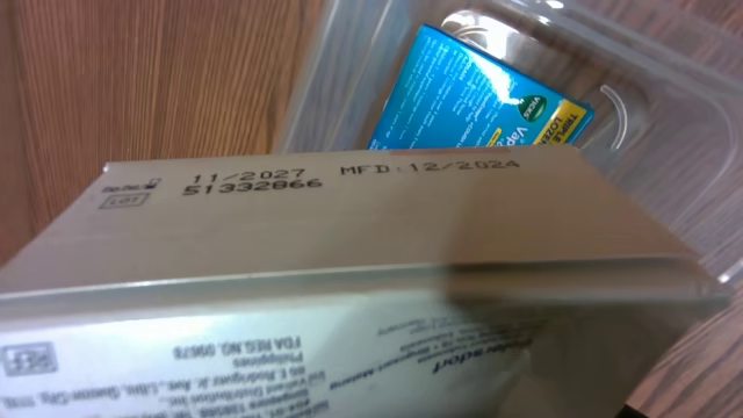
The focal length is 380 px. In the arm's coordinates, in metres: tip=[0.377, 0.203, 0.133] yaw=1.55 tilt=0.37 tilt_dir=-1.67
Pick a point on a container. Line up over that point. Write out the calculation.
Container: pixel (625, 53)
Where the gripper would land: (459, 179)
Gap right in the picture ≈ 0.067 m
Gap up in the picture ≈ 0.068 m
Picture right, in the arm's axes = (cos(yaw), sin(yaw)) = (cos(1.55), sin(1.55)) = (0.021, 1.000)
Picture up, in the arm's axes = (-sin(yaw), cos(yaw)) = (-1.000, 0.021)
Move = gap right × picture right + gap up × picture up = 0.067 × (0.021, 1.000) + 0.068 × (-1.000, 0.021) = (-0.067, 0.068) m
Target = tip + move = (0.377, 0.203) + (-0.067, 0.068) = (0.310, 0.271) m
Length of the move = √((-0.067)² + 0.068²) = 0.095 m
Already lined up (within 0.02 m)? 0.095 ≥ 0.02, so no
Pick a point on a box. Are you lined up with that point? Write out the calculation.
Box: pixel (362, 283)
Where the gripper would land: (459, 179)
Gap right in the picture ≈ 0.010 m, ignoring height (the point only appears left of the landing spot because of the viewpoint)
Gap up in the picture ≈ 0.039 m, ignoring height (the point only appears below the landing spot because of the viewpoint)
Picture right, in the arm's axes = (cos(yaw), sin(yaw)) = (cos(1.55), sin(1.55)) = (0.021, 1.000)
Picture up, in the arm's axes = (-sin(yaw), cos(yaw)) = (-1.000, 0.021)
Move = gap right × picture right + gap up × picture up = 0.010 × (0.021, 1.000) + 0.039 × (-1.000, 0.021) = (-0.039, 0.011) m
Target = tip + move = (0.377, 0.203) + (-0.039, 0.011) = (0.338, 0.214) m
Length of the move = √((-0.039)² + 0.011²) = 0.041 m
Lined up (within 0.02 m)? 0.041 ≥ 0.02, so no
